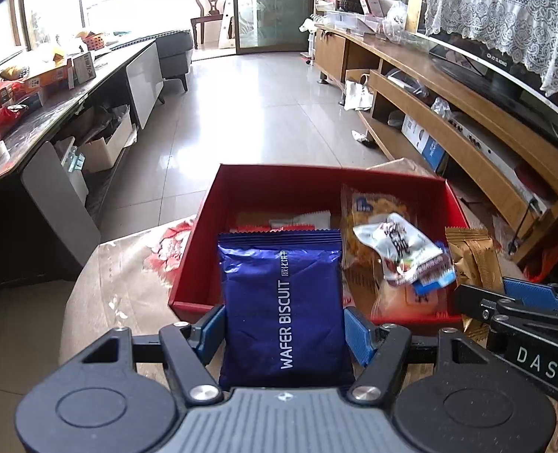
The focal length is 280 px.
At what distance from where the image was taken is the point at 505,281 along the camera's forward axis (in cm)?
14.0

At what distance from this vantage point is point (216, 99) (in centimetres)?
134.6

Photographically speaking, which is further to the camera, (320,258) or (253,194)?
(253,194)

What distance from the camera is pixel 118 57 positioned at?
2.657 ft

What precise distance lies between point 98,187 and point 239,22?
227.2cm

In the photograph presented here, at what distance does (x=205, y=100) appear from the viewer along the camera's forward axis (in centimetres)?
133.5

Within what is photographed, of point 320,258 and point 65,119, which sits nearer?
point 320,258

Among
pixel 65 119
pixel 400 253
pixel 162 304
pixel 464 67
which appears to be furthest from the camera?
pixel 464 67

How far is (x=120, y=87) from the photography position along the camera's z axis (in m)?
0.75

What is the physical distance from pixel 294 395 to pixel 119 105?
3.425 feet

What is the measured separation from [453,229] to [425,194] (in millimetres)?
167

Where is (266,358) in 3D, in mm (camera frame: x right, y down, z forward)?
(-7, 66, 128)

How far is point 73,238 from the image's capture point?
16.54 inches

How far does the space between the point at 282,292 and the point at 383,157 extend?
92.5cm

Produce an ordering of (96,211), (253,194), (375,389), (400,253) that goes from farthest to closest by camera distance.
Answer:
(96,211) → (253,194) → (400,253) → (375,389)

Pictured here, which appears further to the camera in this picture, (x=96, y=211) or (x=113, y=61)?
(x=113, y=61)

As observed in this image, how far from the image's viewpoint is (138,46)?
3.192ft

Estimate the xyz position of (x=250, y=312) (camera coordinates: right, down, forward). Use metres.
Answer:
(-0.015, 0.045, 0.140)

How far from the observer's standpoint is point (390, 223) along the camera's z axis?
0.26 m

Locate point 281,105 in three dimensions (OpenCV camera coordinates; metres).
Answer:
(0.011, -0.588, 1.257)

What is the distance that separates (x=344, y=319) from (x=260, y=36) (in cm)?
276.0

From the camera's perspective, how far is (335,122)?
113.1cm

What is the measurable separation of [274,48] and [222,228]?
8.277 feet
